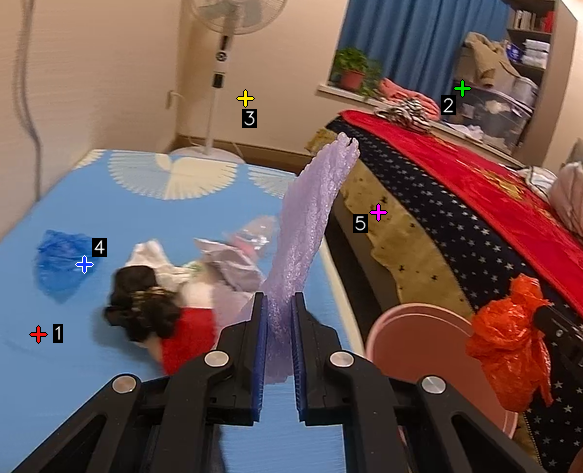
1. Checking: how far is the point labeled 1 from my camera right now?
around 0.20m
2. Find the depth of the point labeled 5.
around 0.74m
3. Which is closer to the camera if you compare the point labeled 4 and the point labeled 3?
the point labeled 4
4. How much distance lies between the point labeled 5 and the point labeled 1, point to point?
around 0.73m
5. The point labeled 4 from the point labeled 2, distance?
around 2.78m
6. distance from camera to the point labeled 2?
around 2.04m
